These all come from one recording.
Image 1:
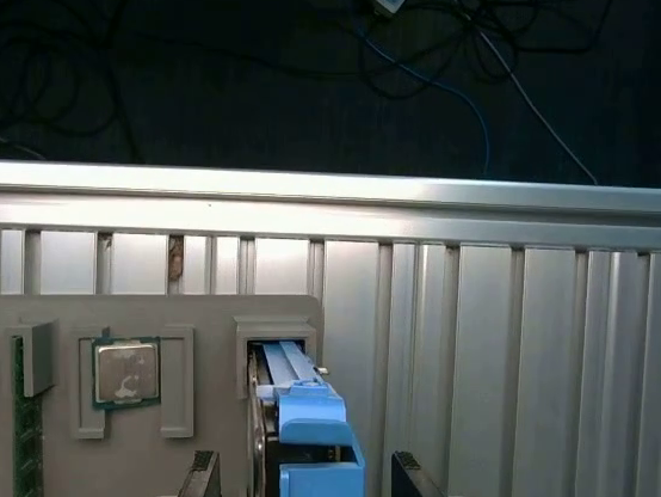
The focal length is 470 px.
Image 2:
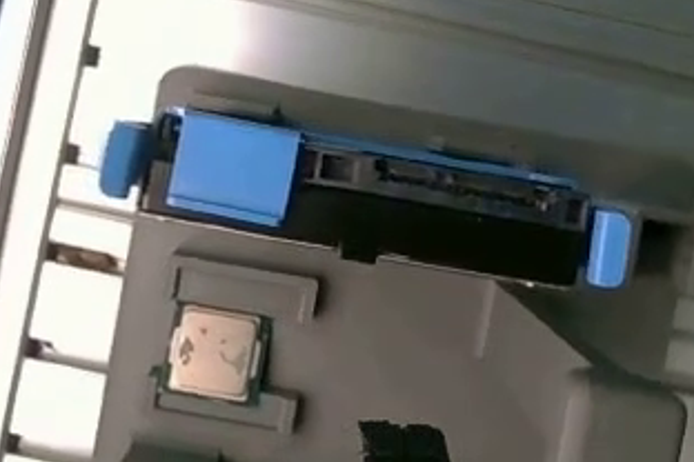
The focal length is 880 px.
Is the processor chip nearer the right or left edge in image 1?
Left.
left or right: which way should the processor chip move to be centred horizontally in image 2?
Right.
